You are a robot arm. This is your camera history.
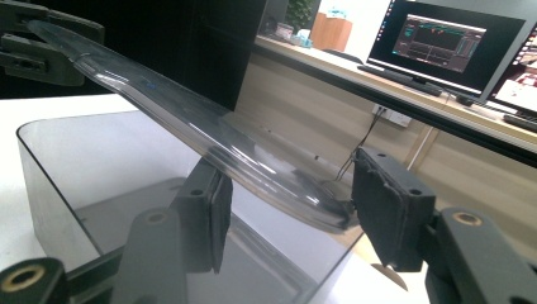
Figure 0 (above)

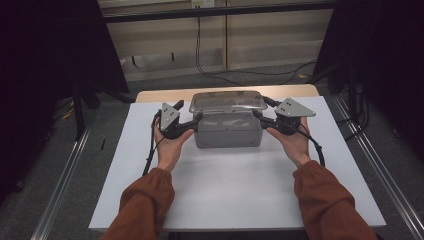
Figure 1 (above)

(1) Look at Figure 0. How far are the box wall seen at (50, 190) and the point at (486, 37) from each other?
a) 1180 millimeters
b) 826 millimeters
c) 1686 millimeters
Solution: c
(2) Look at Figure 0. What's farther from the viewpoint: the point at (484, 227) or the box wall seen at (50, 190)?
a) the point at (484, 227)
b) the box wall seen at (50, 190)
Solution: b
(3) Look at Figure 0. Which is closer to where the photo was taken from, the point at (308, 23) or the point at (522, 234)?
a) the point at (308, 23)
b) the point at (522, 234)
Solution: b
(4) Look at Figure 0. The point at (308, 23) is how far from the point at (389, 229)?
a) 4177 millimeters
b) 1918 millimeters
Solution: a
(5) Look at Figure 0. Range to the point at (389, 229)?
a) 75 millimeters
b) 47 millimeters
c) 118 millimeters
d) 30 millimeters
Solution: a
